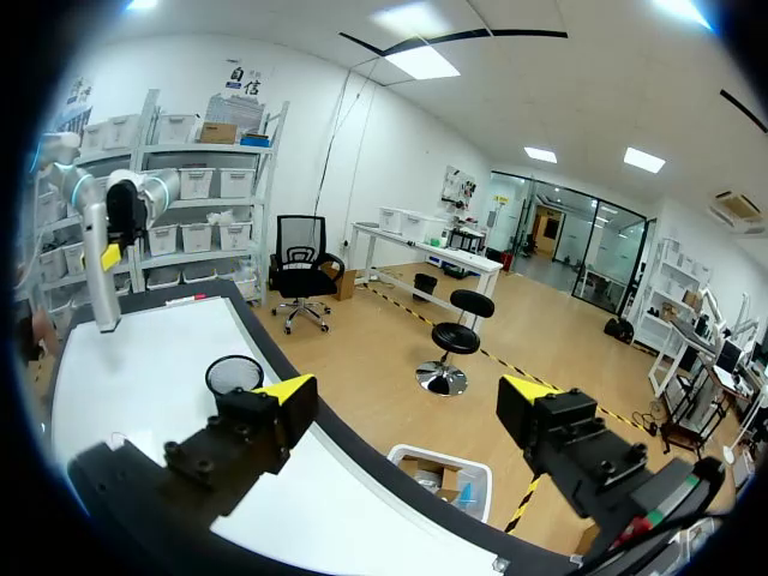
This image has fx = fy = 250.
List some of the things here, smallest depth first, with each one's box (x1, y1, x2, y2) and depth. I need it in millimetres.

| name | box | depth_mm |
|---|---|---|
| brown cardboard box | [398, 456, 460, 503] | 662 |
| white plastic bin | [388, 444, 492, 522] | 755 |
| brown cardboard box | [200, 122, 236, 144] | 1168 |
| white plastic bin | [181, 223, 212, 253] | 1443 |
| white plastic bin | [220, 168, 256, 198] | 1537 |
| white plastic bin | [220, 223, 251, 250] | 1671 |
| black office chair | [416, 289, 494, 396] | 1712 |
| white table | [347, 223, 502, 326] | 1912 |
| black office chair | [272, 215, 344, 334] | 1973 |
| white plastic bin | [379, 208, 402, 234] | 2404 |
| black trash can | [413, 274, 438, 301] | 2839 |

